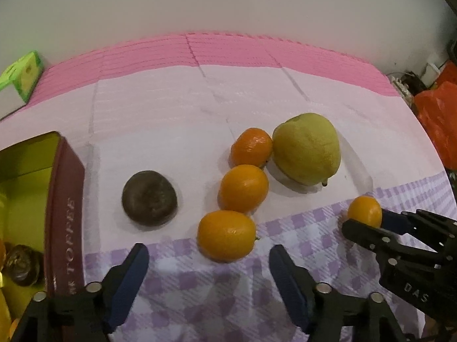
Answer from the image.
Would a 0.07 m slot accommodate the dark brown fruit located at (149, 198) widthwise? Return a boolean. True
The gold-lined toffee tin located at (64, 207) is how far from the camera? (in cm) Around 12.3 cm
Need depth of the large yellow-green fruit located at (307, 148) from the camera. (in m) Around 0.142 m
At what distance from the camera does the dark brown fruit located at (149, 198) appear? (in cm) Around 13.9 cm
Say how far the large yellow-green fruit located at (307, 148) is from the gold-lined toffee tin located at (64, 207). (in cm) Around 19.0 cm
